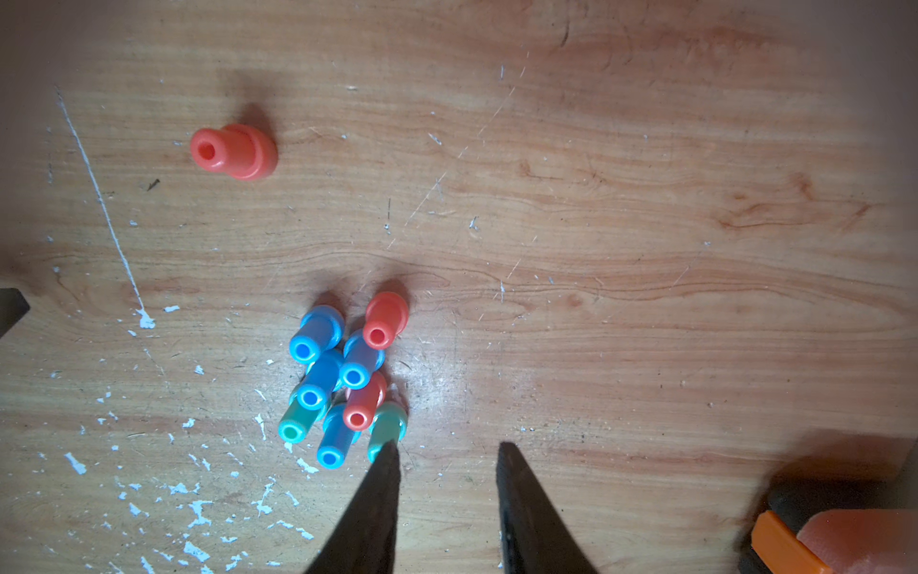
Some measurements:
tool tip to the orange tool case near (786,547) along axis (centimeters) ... 6.1
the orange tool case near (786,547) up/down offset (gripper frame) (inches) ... 6.5 down
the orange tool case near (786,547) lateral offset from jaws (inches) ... 9.1 to the right
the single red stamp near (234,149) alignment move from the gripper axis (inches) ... 4.1 to the left, 2.8 up
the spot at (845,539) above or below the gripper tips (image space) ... below
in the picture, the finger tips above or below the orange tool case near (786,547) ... above
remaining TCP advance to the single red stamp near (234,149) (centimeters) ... 9.8
